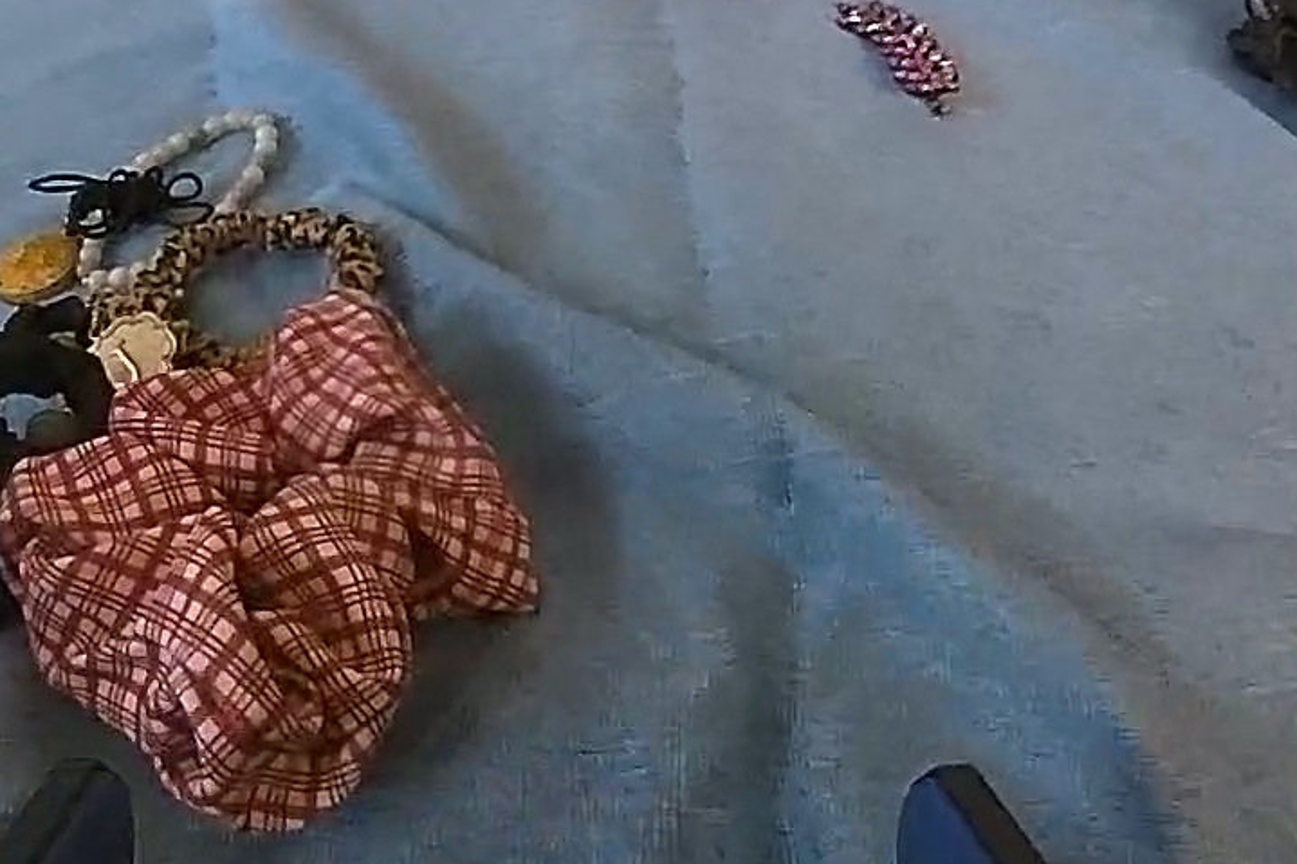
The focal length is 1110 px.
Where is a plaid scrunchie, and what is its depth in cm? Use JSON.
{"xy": [266, 563], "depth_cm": 15.4}
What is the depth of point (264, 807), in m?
0.15
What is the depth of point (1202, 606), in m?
0.17
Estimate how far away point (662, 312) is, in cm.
23.1
